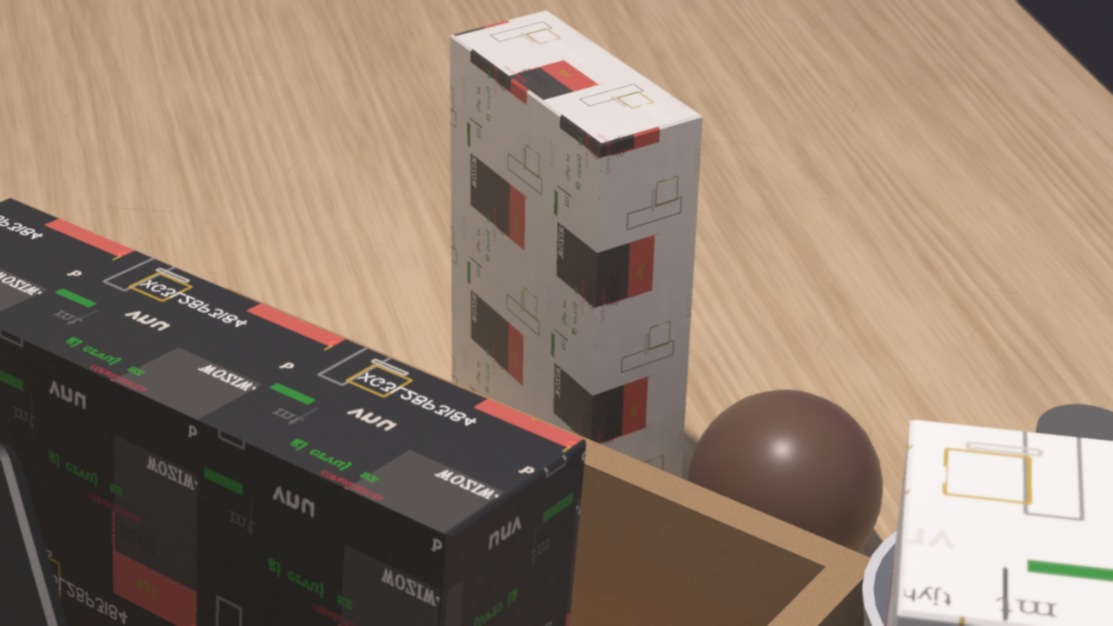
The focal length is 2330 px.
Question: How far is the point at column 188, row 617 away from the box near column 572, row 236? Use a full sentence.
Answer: The distance separating the point at column 188, row 617 and the box near column 572, row 236 is roughly 21.9 centimetres.

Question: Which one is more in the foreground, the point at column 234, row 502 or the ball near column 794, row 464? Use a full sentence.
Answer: Of the ball near column 794, row 464 and the point at column 234, row 502, the one nearer the lens is the point at column 234, row 502.

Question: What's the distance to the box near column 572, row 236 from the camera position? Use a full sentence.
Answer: The box near column 572, row 236 lies at roughly 76.4 centimetres from the camera.

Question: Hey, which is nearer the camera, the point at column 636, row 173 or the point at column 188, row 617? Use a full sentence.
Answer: Of the two, the point at column 636, row 173 and the point at column 188, row 617, the one nearest the camera is the point at column 188, row 617.

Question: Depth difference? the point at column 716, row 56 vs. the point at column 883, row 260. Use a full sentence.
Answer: The distance from the camera to the point at column 716, row 56 exceeds that to the point at column 883, row 260 by 16.4 centimetres.

